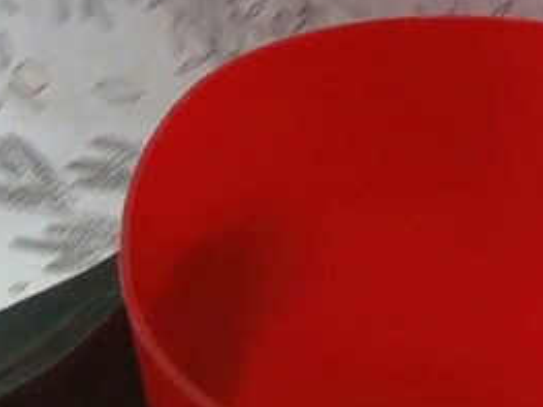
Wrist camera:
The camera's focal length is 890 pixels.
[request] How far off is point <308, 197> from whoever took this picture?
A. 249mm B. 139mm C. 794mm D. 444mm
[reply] B
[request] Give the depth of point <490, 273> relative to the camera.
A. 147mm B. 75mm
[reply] A
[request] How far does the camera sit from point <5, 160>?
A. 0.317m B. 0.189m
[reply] B
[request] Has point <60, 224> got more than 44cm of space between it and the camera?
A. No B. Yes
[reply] A
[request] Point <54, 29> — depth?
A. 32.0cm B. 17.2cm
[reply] B
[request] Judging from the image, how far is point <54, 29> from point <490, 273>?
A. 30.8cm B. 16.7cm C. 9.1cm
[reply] C
